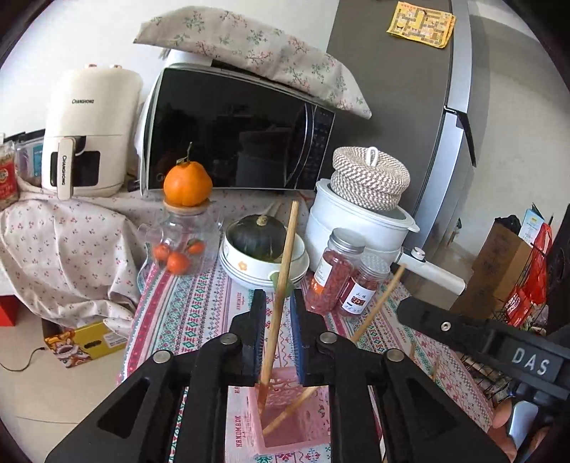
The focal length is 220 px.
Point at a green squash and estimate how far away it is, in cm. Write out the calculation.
Location: (258, 237)
Edges: (251, 257), (260, 215)
Span in the image = √((260 − 251)² + (257 − 215)²) = 43 px
Real span ≈ 7.8 cm
Distance from the camera = focal length × real span / span in the image = 220 × 7.8 / 43 = 39.9 cm
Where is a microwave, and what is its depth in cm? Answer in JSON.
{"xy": [256, 132], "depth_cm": 44.1}
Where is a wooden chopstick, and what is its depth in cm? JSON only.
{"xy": [288, 251], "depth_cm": 14.4}
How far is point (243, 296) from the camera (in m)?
0.37
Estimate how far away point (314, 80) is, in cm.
40.8
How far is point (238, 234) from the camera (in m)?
0.37
